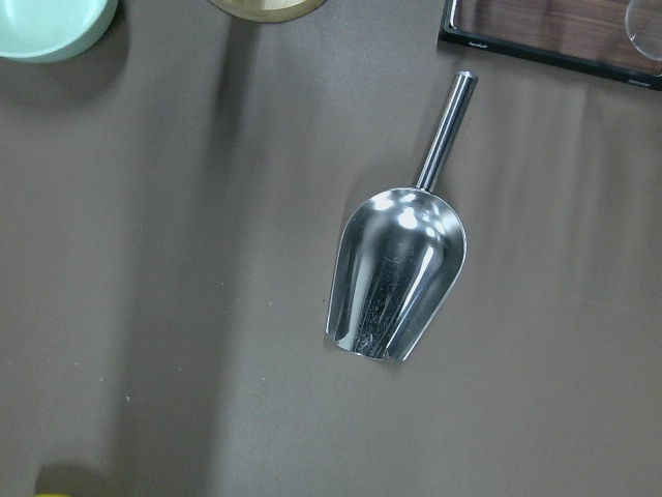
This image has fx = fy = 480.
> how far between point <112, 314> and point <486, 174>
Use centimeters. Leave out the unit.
33.9
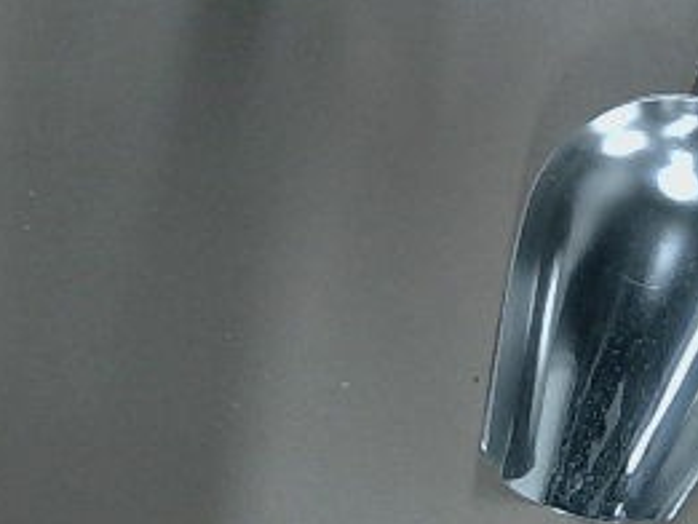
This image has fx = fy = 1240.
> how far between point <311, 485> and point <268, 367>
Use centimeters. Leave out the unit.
4.3
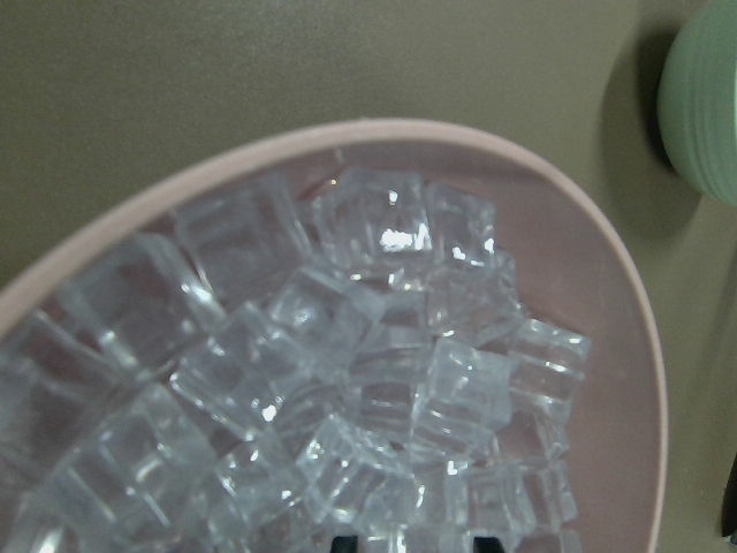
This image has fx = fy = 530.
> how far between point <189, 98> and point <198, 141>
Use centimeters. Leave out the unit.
1.3
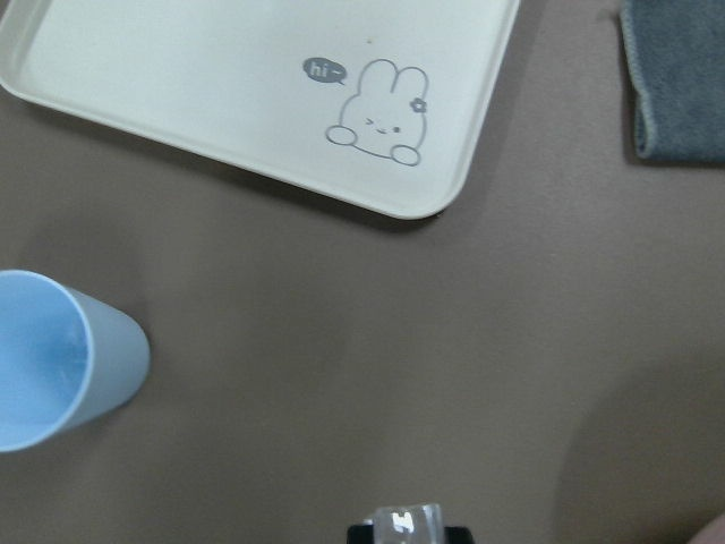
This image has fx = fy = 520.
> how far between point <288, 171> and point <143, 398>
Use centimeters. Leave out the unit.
15.7
